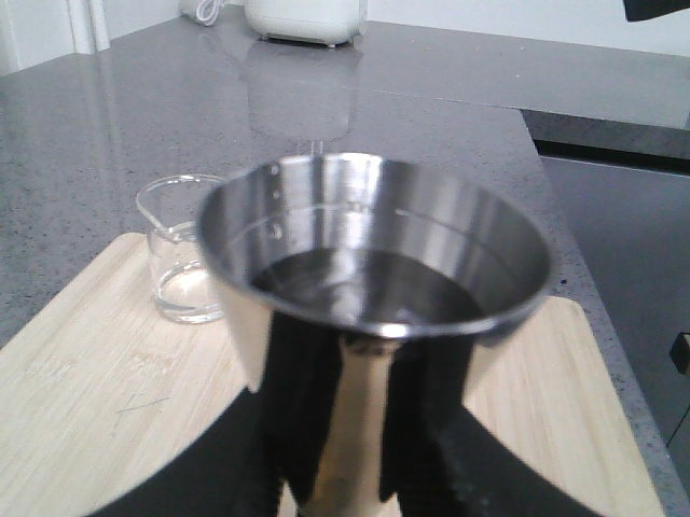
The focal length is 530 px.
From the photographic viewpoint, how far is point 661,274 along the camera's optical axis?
2.591 ft

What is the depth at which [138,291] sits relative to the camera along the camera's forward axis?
0.28m

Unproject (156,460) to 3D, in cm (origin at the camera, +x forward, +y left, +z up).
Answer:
(19.8, 7.0, -8.3)

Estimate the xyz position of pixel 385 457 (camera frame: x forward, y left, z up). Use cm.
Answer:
(7.9, -0.6, -3.3)

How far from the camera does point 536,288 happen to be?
80 mm

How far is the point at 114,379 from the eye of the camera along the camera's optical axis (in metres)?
0.23

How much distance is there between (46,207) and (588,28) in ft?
3.77

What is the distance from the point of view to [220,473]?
0.07 metres

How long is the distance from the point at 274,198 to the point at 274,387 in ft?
0.13

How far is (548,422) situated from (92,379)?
0.639 feet

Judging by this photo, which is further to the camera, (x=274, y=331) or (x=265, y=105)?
(x=265, y=105)

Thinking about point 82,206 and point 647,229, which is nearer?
point 82,206

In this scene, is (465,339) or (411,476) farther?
(411,476)

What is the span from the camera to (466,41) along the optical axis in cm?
110.5

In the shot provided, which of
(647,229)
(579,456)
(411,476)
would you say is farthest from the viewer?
(647,229)

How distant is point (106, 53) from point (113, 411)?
70.0 centimetres

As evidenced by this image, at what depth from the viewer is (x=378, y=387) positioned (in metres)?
0.06

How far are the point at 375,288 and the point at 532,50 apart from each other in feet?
3.65

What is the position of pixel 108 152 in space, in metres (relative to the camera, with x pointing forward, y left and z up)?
(0.478, 0.212, 0.076)

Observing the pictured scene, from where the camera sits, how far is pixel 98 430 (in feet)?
0.68

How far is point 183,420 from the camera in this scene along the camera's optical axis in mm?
214

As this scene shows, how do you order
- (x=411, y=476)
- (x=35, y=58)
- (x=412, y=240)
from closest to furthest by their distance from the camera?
(x=411, y=476)
(x=412, y=240)
(x=35, y=58)

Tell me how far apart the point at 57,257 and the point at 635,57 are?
1.16 metres
